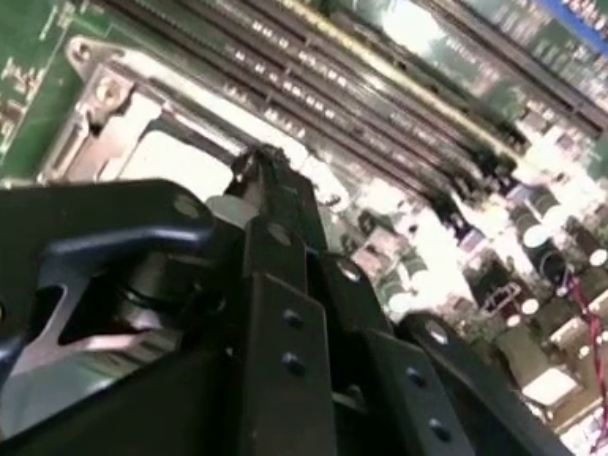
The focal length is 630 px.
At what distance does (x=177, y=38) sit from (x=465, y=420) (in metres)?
0.128

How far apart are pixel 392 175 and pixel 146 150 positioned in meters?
0.081

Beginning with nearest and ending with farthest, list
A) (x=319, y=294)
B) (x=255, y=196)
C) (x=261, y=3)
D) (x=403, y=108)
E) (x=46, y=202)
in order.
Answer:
(x=46, y=202), (x=319, y=294), (x=255, y=196), (x=261, y=3), (x=403, y=108)

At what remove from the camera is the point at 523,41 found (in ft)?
0.643

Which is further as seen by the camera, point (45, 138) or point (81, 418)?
point (45, 138)

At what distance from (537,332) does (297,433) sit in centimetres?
20.2

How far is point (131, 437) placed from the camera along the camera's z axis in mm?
69

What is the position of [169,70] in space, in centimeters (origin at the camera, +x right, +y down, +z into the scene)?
(-4.0, -4.7, 18.5)

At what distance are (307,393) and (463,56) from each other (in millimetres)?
144

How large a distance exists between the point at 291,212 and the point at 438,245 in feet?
0.357

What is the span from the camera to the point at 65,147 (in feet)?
0.625

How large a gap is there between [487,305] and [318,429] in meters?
0.178

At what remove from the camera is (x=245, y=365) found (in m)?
0.080

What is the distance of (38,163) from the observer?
19.8 cm

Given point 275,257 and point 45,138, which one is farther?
point 45,138

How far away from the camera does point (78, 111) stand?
0.185 m

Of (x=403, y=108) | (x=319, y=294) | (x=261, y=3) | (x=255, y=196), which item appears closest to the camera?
(x=319, y=294)

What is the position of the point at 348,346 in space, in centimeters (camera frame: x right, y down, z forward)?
(0.7, 2.0, 10.6)

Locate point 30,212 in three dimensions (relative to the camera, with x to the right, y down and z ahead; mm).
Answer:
(-41, -2, 90)

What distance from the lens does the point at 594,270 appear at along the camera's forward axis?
0.795ft

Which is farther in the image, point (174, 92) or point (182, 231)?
point (174, 92)

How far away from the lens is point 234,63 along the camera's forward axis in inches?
7.31

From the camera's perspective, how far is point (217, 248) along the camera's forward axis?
0.382 feet
